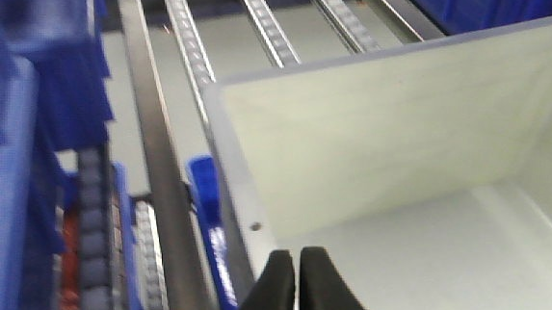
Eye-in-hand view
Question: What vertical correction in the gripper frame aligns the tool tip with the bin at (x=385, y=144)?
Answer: Down by 84 millimetres

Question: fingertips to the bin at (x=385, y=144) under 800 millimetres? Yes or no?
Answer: Yes

